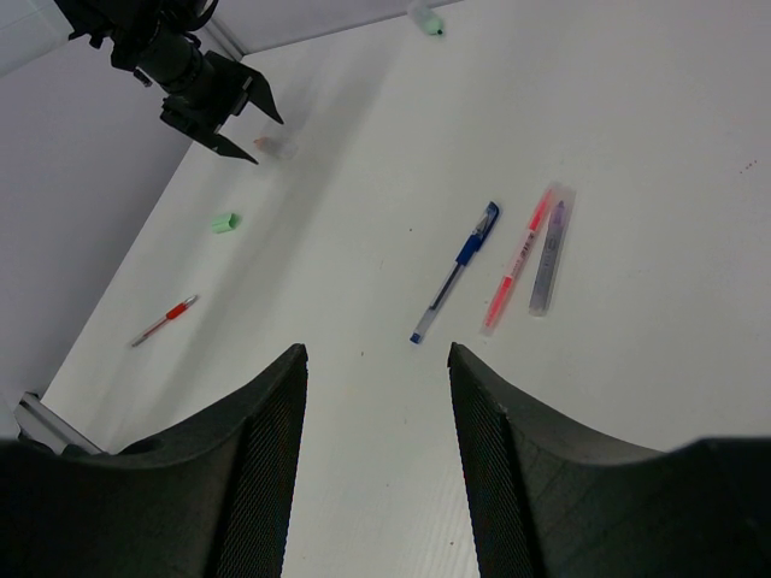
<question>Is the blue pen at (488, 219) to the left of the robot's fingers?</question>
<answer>Nope</answer>
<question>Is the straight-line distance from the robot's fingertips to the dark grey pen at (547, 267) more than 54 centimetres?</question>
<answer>Nope</answer>
